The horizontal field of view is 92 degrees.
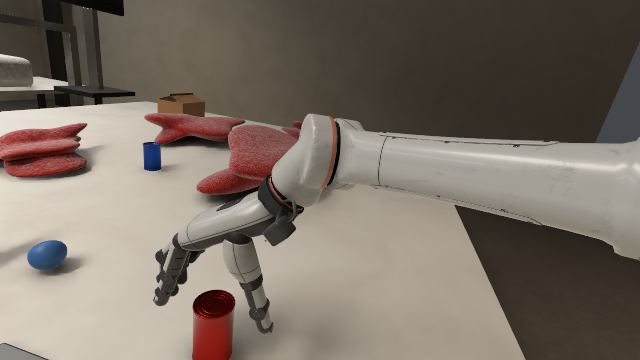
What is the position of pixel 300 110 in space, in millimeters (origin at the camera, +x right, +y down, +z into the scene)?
(-311, -1109, 4953)

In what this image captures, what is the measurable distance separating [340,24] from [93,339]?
15.482 feet

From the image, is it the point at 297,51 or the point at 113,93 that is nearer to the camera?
the point at 113,93

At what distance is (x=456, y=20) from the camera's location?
4108mm

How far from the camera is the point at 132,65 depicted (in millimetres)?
5424

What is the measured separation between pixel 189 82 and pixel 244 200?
5.562 meters

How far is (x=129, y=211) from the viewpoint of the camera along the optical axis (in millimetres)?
887

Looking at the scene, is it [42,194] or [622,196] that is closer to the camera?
[622,196]

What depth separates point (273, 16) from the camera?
4.637 meters

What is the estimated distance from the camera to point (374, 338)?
578mm

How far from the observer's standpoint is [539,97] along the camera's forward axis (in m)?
4.139

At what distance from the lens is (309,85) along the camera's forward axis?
4806 mm

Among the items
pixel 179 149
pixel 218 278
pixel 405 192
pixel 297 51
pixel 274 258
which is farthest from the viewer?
pixel 297 51

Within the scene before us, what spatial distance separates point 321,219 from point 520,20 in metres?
4.442

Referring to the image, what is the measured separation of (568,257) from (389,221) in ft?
8.695

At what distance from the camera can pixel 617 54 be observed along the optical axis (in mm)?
3817

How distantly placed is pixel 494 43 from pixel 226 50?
153.38 inches

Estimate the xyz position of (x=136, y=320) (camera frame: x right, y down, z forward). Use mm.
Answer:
(-320, 245, 541)

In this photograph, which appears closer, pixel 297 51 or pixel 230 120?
pixel 230 120

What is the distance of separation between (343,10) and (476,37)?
72.25 inches

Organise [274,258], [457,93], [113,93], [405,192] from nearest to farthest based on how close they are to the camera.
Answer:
[405,192] → [274,258] → [113,93] → [457,93]

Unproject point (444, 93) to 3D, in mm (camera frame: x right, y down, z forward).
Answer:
(1762, -1225, 4394)

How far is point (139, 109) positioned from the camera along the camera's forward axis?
2.303m
